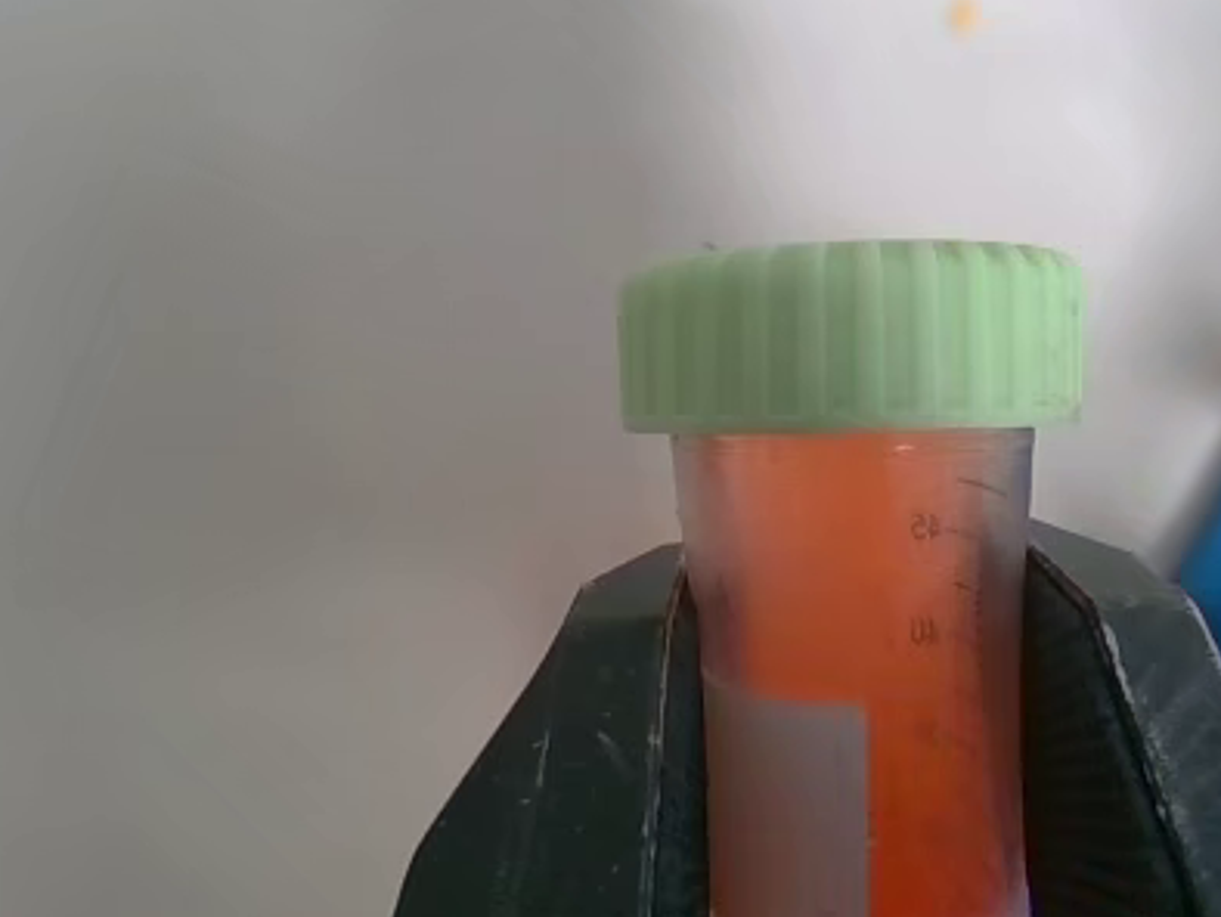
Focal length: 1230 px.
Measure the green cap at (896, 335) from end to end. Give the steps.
Real span ≈ 3.2 cm
Edges: (620, 343), (1079, 330)
Span in pixels = sqrt((1079 - 620)^2 + (343 - 330)^2) = 459 px
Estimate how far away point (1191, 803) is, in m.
0.063
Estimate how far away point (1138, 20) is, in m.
0.187
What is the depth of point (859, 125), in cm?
16.9
